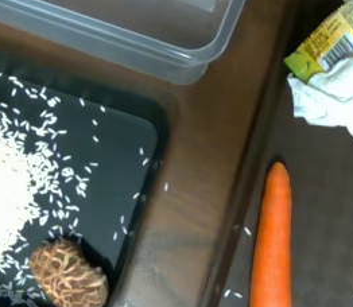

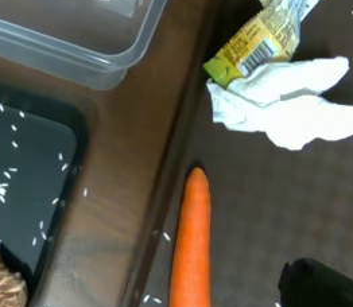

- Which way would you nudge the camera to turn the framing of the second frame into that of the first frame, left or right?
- Left.
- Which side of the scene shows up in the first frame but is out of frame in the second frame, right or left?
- Left.
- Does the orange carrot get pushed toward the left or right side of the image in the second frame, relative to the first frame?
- Left.
